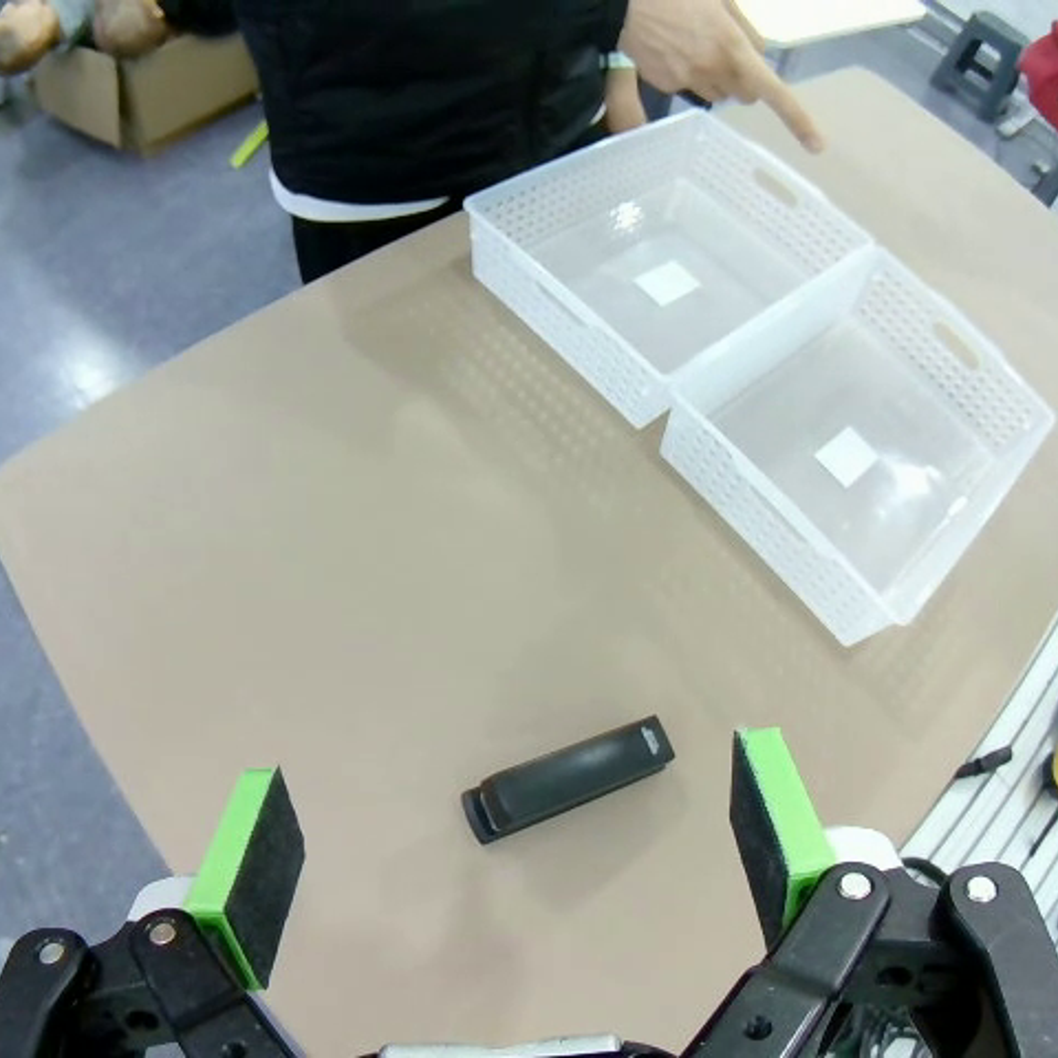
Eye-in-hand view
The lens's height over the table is forty-seven centimetres.
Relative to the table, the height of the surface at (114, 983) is thirty-five centimetres.
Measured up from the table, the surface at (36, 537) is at zero centimetres.
